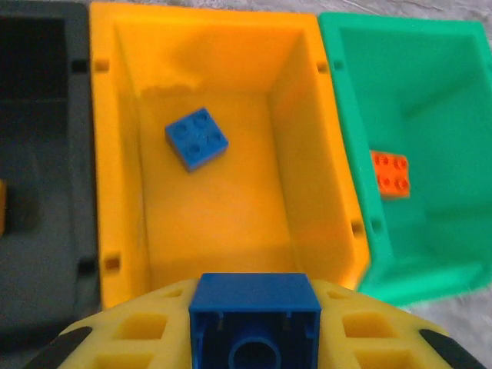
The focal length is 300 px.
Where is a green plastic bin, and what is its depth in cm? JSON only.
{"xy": [412, 78], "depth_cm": 23.1}
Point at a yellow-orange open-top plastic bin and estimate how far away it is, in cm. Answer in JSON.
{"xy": [272, 205], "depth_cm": 22.1}
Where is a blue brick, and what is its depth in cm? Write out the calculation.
Pixel: (254, 319)
Edge pixels: (191, 321), (319, 321)
Span in the image = 319 − 191 = 128 px
Actual span ≈ 2.9 cm
Depth = focal length × actual span ÷ span in the image = 300 × 2.9 ÷ 128 = 6.8 cm
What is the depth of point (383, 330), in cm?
6.8
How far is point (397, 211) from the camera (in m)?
0.243
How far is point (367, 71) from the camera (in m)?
0.221
